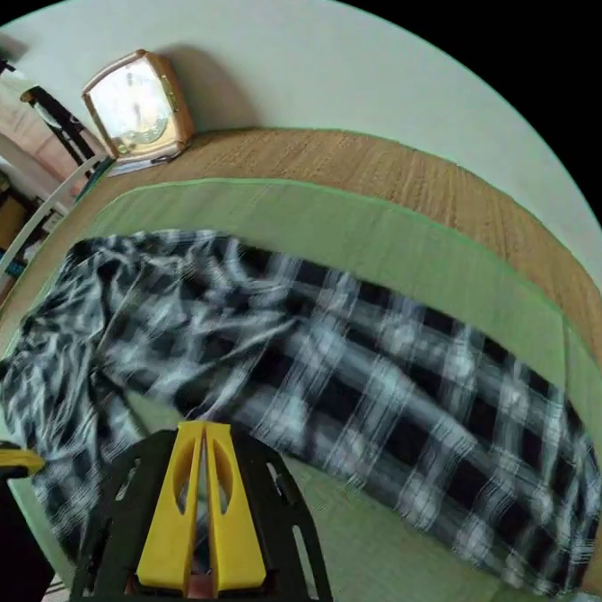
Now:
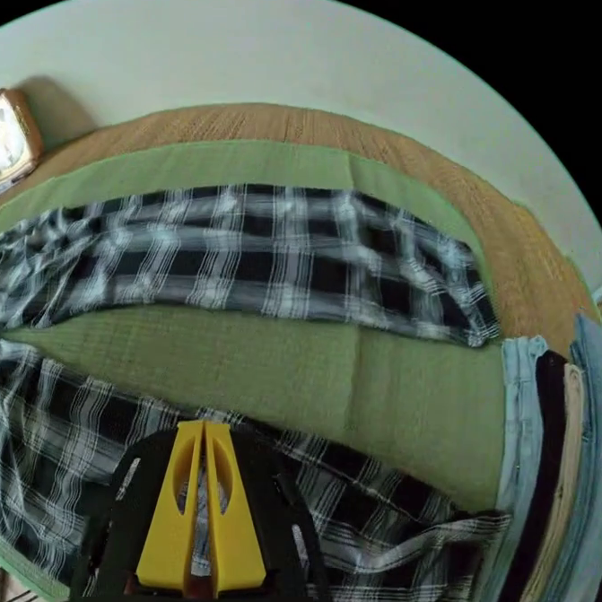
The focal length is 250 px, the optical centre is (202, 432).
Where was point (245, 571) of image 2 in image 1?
on the gripper
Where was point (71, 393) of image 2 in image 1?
hidden
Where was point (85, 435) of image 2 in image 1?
out of view
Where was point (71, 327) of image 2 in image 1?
hidden
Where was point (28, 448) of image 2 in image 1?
out of view
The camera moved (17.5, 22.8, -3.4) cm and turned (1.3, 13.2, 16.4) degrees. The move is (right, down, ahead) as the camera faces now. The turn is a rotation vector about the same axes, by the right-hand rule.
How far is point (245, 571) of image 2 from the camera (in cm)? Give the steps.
Match in image 1: it moves with the camera, so can't triangulate
Depth by eye ≈ 6.2 cm
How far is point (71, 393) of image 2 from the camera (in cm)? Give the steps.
Match in image 1: hidden, so can't triangulate
Depth by eye ≈ 26.2 cm
